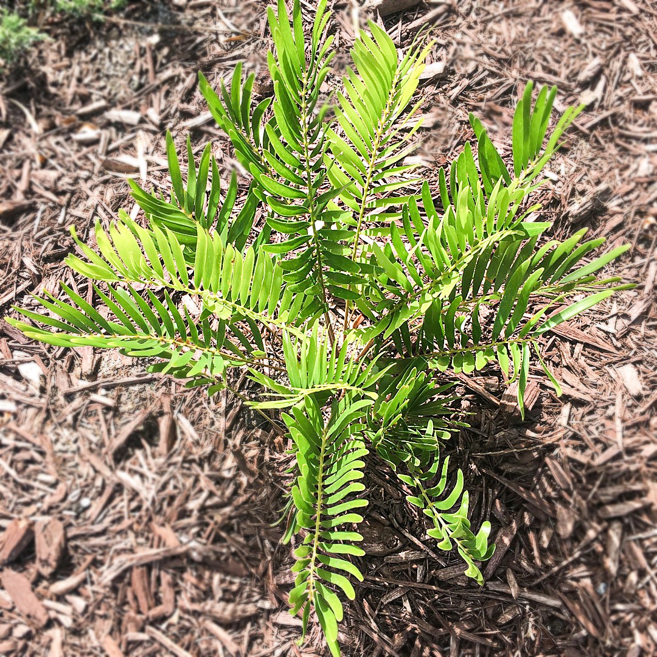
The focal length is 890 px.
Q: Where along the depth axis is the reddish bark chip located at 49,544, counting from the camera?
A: 83.0 cm
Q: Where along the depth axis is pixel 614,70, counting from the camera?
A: 89.3 cm
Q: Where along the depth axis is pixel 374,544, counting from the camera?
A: 74.5 cm
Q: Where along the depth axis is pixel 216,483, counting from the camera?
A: 81.9 cm
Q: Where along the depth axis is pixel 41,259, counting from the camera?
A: 89.4 cm
